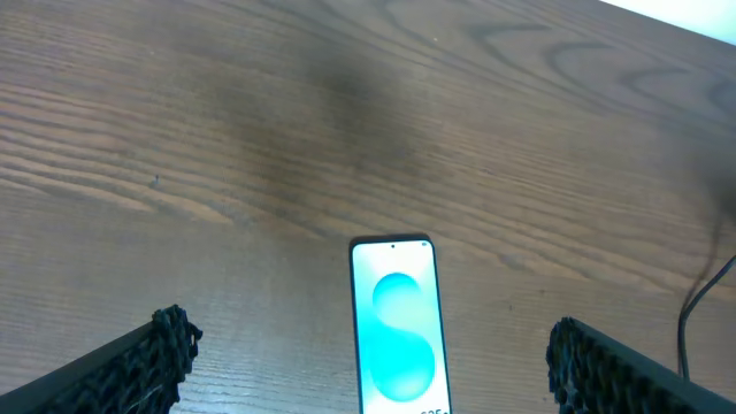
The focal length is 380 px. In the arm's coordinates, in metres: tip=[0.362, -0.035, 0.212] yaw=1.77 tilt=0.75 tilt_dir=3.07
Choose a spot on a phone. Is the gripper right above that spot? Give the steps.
Phone: at (397, 312)
Spot straight below the gripper: (301, 315)
Gap right in the image: about 0.077 m
Gap up in the image: about 0.004 m
Image right, in the arm's axes = (cos(yaw), sin(yaw)) = (cos(1.77), sin(1.77)) = (-0.198, 0.980)
Image up, in the arm's axes = (-sin(yaw), cos(yaw)) = (-0.980, -0.198)
Move = gap right * image right + gap up * image up = 0.077 * (-0.198, 0.980) + 0.004 * (-0.980, -0.198) = (-0.019, 0.075) m
Goal = tip + move = (0.362, -0.035) + (-0.019, 0.075) = (0.343, 0.040) m
Distance to move = sqrt((-0.019)^2 + 0.075^2) = 0.077 m
Lined up (within 0.02 m)? 0.077 >= 0.02, so no
